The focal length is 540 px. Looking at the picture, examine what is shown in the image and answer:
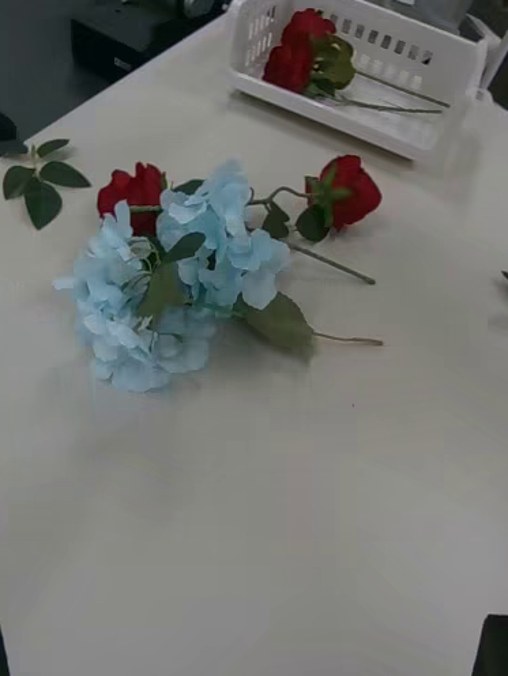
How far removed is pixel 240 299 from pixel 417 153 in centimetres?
43.3

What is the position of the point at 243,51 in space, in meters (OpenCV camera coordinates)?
(-0.017, -0.443, 0.843)

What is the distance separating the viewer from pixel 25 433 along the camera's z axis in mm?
413

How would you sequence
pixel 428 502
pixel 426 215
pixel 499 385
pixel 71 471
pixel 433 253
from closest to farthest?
pixel 71 471 → pixel 428 502 → pixel 499 385 → pixel 433 253 → pixel 426 215

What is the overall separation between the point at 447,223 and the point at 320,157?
202mm

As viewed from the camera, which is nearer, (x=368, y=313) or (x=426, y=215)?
(x=368, y=313)

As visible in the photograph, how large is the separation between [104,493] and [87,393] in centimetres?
9.2

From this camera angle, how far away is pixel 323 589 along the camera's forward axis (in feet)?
1.256

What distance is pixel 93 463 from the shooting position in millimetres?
408

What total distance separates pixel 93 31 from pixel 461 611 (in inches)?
99.01

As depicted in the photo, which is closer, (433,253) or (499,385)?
(499,385)

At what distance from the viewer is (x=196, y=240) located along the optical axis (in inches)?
16.41

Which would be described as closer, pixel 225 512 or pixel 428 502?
pixel 225 512

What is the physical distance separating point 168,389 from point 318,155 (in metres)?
0.473

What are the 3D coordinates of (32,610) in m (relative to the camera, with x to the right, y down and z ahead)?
(-0.144, 0.178, 0.333)

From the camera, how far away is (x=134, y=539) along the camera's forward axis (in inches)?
14.84

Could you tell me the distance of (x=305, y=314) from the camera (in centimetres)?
56.5

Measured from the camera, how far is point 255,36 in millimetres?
873

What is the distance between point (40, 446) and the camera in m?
0.408

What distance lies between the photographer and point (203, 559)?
14.88 inches

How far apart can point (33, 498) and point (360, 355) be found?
33.0 centimetres

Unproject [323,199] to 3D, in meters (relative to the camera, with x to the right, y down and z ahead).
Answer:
(0.082, -0.164, 0.646)

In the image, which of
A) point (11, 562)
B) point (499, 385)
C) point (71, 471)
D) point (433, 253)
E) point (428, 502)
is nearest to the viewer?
point (11, 562)
